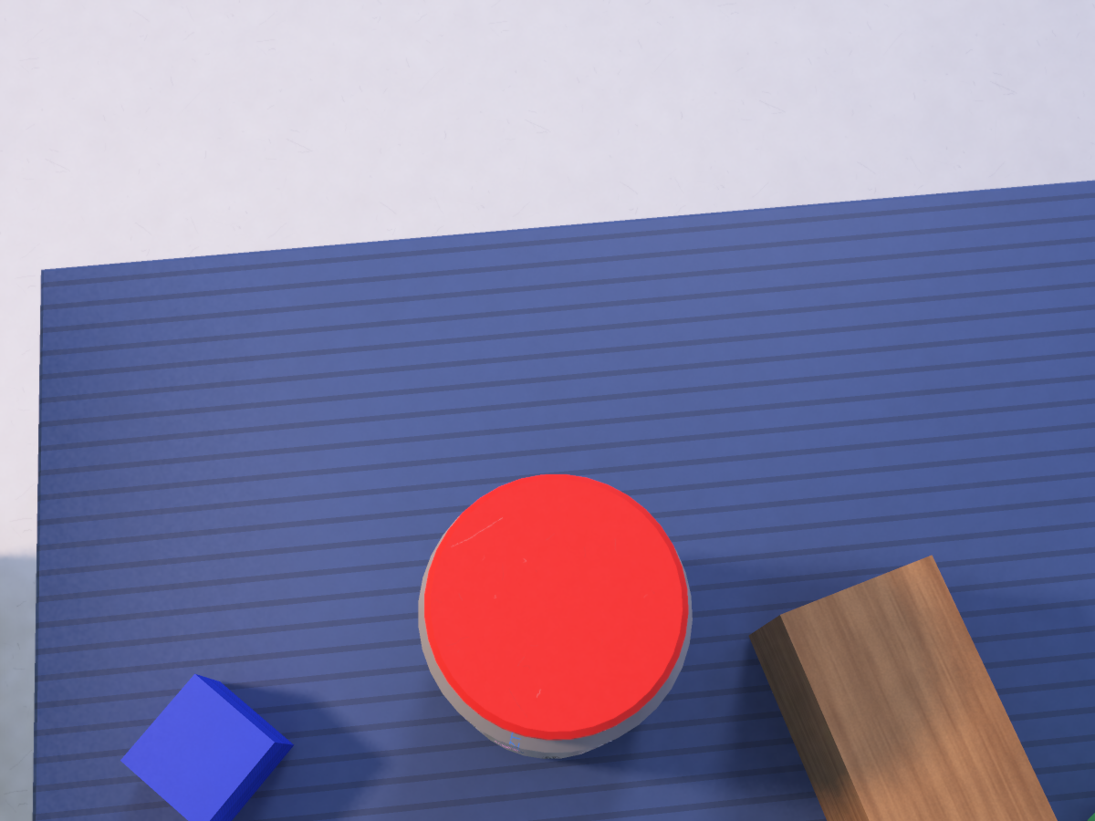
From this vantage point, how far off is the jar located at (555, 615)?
Approximately 36.0 cm.
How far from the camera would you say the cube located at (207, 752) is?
Looks like 45.1 cm.
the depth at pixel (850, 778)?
Depth: 42.5 cm.
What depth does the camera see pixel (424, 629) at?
It's about 37.6 cm away.
